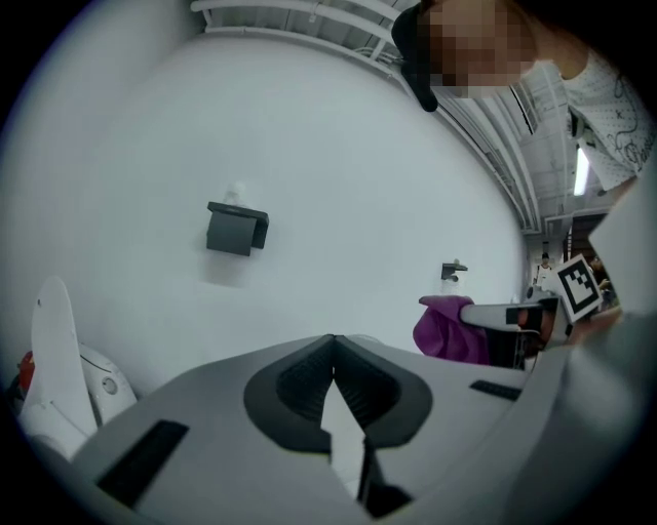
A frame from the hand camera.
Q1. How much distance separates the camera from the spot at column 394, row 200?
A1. about 0.69 m

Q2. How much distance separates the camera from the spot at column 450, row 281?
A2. about 0.85 m

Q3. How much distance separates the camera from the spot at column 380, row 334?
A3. about 0.65 m

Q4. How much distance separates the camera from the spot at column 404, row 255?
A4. about 0.70 m

